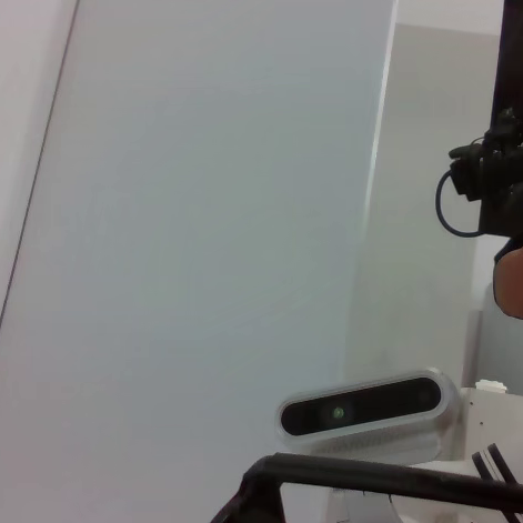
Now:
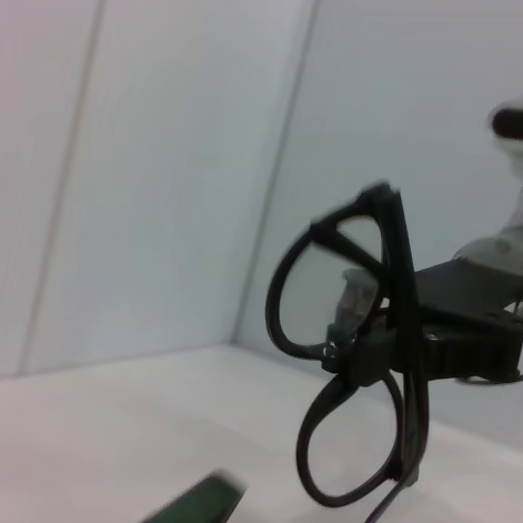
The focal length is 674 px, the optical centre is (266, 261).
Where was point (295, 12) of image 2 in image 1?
[4, 189]
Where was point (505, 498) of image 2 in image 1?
out of view
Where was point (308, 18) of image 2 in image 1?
[20, 193]
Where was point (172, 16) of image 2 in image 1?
out of view
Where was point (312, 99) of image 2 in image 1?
[30, 282]
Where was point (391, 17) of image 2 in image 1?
[115, 194]
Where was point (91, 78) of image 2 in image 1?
out of view
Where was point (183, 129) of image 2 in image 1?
out of view
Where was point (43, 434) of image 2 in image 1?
out of view
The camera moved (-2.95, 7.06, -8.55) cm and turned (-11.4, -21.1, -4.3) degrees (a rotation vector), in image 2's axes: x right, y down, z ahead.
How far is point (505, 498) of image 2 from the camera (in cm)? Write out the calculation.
In image 1: out of view, so can't triangulate
Depth by eye ≈ 61.7 cm
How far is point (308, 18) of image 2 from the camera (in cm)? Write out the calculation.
In image 1: (20, 193)
Lens distortion: small
With the camera's turn undone = (20, 193) rotated by (11.4, 21.1, 4.3) degrees = (285, 51)
Disparity in y = 51 - 18 = 33 px
Pixels from centre = 51 - 261 = -210 px
Depth = (focal length × move down - pixels from centre × move ahead) / disparity = (674 × 7.06 - (-210) × (-8.55)) / 33 = (4758.44 - 1795.5) / 33 = 2962.94 / 33 = 89.8 cm
